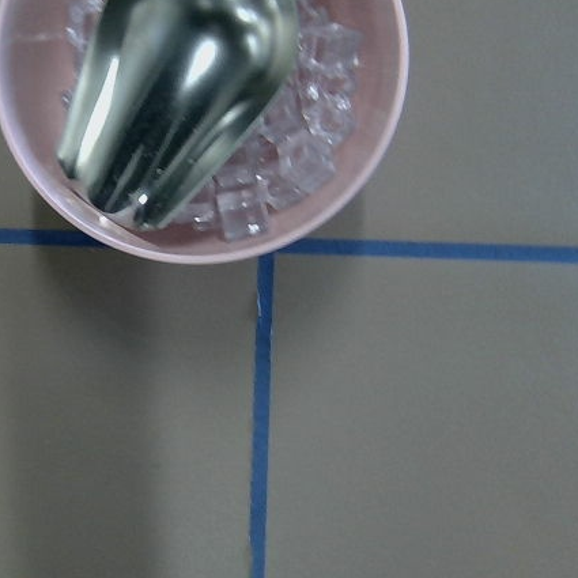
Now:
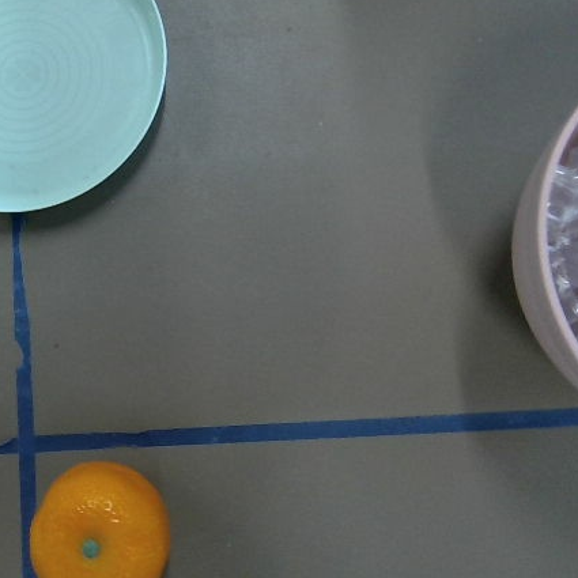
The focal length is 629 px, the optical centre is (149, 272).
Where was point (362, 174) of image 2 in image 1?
out of view
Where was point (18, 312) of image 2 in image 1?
out of view
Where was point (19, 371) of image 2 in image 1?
out of view
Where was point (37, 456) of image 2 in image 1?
out of view
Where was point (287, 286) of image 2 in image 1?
out of view
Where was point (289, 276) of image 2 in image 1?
out of view
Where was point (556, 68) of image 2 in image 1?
out of view
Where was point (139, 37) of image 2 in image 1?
out of view
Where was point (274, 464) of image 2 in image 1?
out of view
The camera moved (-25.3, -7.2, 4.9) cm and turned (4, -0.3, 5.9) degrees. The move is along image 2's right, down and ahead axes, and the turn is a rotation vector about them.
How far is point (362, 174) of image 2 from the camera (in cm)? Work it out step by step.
Same point in image 1: out of view, so can't triangulate
Estimated depth: about 37.6 cm
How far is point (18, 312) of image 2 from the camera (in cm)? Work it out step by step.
Same point in image 1: out of view, so can't triangulate
Estimated depth: about 38.6 cm
